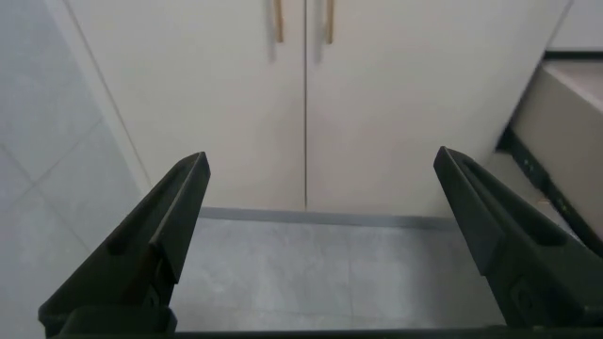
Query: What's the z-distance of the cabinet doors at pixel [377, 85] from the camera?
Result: 56.3 cm
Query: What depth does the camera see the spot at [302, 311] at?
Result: 73.5 cm
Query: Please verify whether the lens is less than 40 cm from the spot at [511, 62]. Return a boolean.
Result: False
